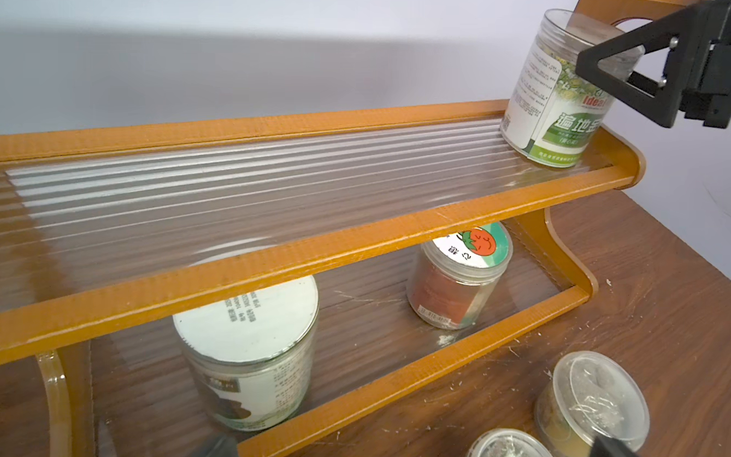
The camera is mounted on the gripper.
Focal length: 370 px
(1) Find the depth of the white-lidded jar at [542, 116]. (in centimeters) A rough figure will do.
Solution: 30 centimeters.
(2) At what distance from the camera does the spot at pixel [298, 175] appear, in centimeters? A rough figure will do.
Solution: I'd estimate 26 centimeters.
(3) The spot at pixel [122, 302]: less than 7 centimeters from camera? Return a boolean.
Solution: false
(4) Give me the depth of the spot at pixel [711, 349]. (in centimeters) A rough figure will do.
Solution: 40 centimeters from the camera.
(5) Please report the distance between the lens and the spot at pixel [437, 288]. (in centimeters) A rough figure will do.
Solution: Looks like 33 centimeters.
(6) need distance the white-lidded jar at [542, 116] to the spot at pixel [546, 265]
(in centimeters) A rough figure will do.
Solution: Just about 20 centimeters.
